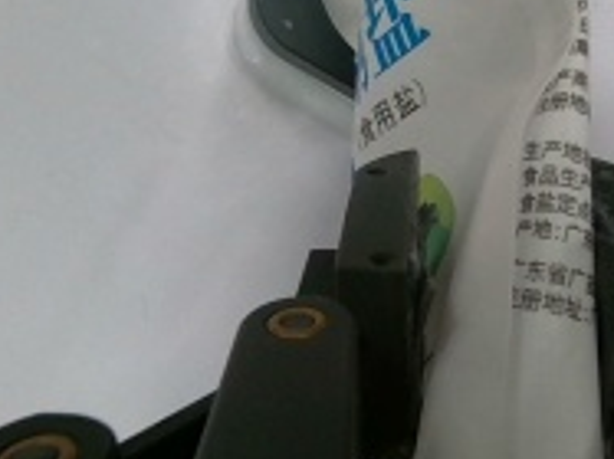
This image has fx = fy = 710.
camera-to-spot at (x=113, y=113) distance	24.8 cm
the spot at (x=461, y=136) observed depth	10.3 cm
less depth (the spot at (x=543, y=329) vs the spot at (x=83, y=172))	the spot at (x=543, y=329)
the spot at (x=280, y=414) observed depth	6.3 cm
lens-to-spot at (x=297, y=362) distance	7.0 cm
